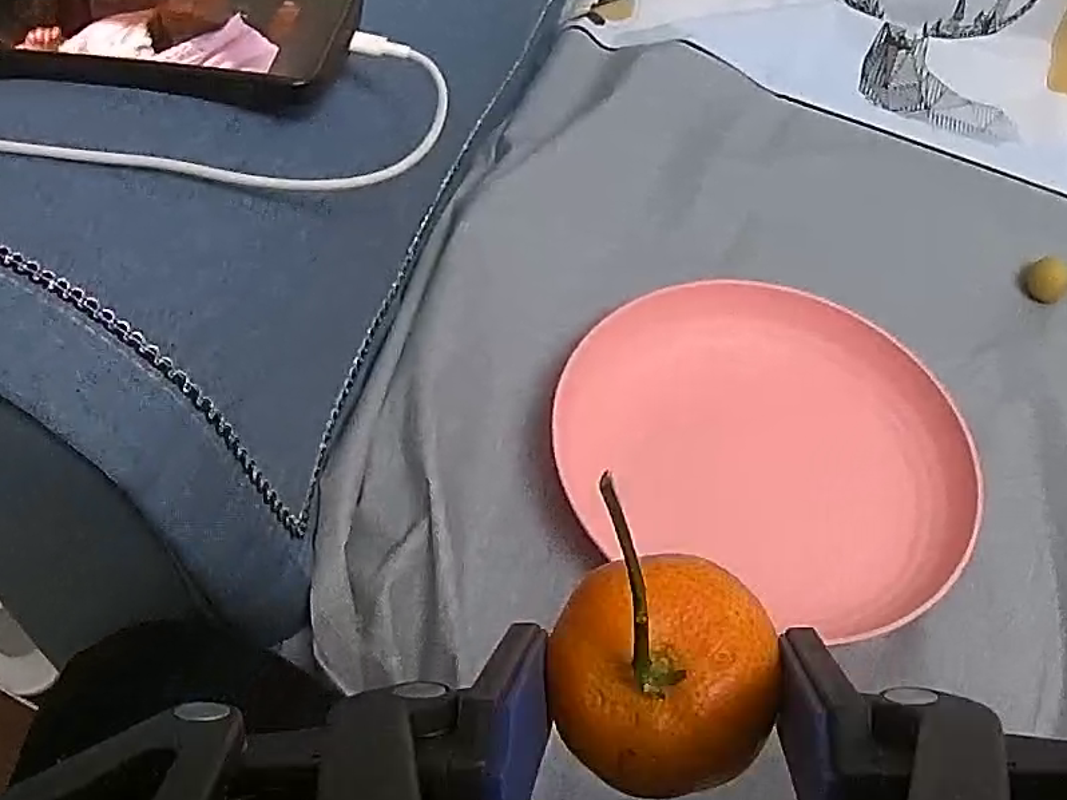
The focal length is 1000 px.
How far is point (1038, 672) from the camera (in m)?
0.422
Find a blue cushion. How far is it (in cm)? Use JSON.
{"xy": [186, 332], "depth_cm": 28.7}
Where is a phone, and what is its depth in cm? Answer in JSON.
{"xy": [209, 30], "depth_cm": 32.7}
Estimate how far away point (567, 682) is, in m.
0.129
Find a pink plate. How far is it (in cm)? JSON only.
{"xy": [765, 428], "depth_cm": 47.2}
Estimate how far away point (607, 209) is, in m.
0.541
